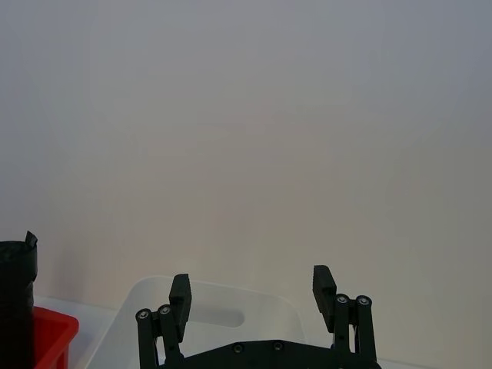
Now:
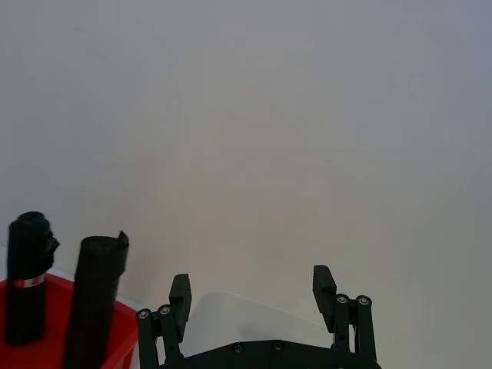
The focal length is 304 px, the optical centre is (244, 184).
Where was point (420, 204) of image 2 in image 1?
[342, 162]
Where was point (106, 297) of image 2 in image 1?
[18, 307]
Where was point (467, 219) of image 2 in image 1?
[385, 171]
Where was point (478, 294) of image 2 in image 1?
[399, 239]
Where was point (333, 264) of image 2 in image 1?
[267, 231]
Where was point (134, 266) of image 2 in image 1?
[62, 264]
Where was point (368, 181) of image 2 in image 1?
[291, 144]
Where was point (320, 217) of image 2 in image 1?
[248, 186]
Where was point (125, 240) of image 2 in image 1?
[33, 241]
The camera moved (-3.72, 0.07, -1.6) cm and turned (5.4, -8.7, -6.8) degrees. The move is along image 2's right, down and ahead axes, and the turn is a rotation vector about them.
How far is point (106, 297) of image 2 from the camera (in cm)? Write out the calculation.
In image 1: (18, 307)
Lens distortion: small
Without the rotation = (18, 307) rotated by (-5.4, 8.7, 6.8) degrees = (63, 304)
Shift in x = 63 − 106 = -43 px
Pixels from centre = 63 − 244 = -181 px
Depth = (focal length × move right − pixels from centre × move ahead) ÷ shift = (304 × (-3.72) − (-181) × (-1.6)) ÷ (-43) = (-1130.88 − 289.6) ÷ (-43) = -1420.48 ÷ (-43) = 33.0 cm
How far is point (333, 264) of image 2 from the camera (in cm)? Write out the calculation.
In image 1: (267, 231)
Lens distortion: small
Without the rotation = (267, 231) rotated by (-5.4, 8.7, 6.8) degrees = (307, 268)
Shift in x = 307 − 333 = -26 px
Pixels from centre = 307 − 244 = 63 px
Depth = (focal length × move right − pixels from centre × move ahead) ÷ shift = (304 × (-3.72) − 63 × (-1.6)) ÷ (-26) = (-1130.88 − (-100.8)) ÷ (-26) = -1030.08 ÷ (-26) = 39.6 cm
